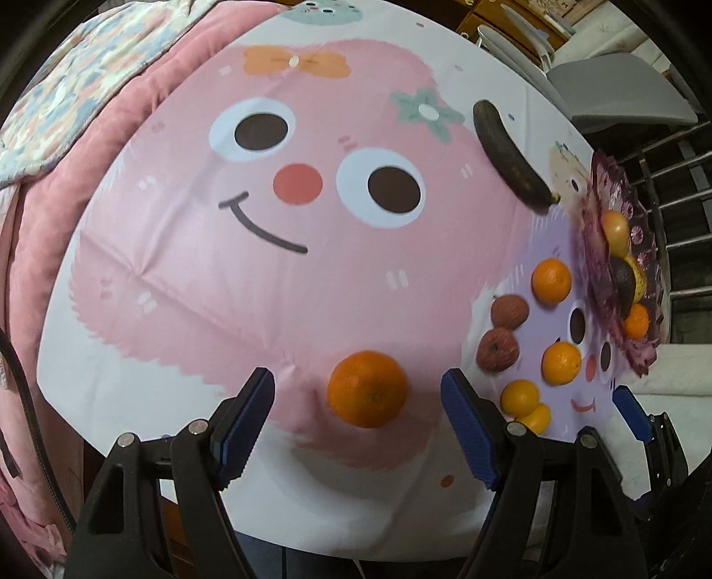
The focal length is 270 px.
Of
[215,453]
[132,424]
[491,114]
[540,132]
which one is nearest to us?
[215,453]

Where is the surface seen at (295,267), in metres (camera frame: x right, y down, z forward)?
(-0.037, -0.022, 0.168)

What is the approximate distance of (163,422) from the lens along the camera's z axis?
139 mm

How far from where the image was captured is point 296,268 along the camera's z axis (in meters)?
0.168

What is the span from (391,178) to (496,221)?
101 millimetres

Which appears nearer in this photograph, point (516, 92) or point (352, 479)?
point (352, 479)

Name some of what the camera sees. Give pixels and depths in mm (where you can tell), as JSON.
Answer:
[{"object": "pink quilt", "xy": [83, 168]}, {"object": "metal railing", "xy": [682, 200]}, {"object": "lone orange", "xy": [367, 389], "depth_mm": 138}]

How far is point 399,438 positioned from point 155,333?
0.590ft

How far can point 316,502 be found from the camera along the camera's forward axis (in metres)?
0.157

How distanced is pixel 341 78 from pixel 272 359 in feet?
0.802

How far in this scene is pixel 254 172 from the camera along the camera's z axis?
16.6cm

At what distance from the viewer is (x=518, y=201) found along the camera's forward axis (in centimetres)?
21.9

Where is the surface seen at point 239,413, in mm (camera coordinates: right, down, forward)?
(-39, 37, 81)

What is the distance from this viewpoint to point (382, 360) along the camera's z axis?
5.80 inches

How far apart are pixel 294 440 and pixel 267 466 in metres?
0.028

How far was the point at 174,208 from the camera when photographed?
0.498 ft

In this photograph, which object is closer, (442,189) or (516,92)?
(442,189)

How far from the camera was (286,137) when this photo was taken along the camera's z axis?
6.82 inches
